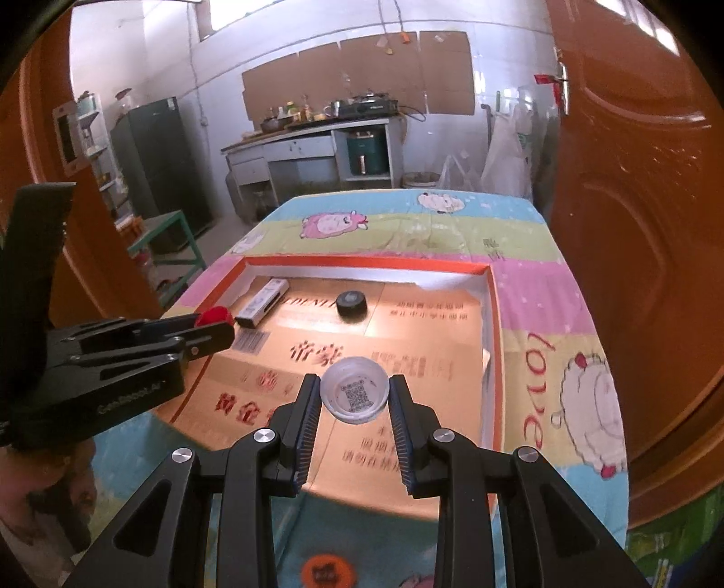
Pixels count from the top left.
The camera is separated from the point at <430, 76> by 1.34 m.
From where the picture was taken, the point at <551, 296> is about 0.26 m away.
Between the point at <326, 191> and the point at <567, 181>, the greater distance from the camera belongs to the point at <326, 191>.
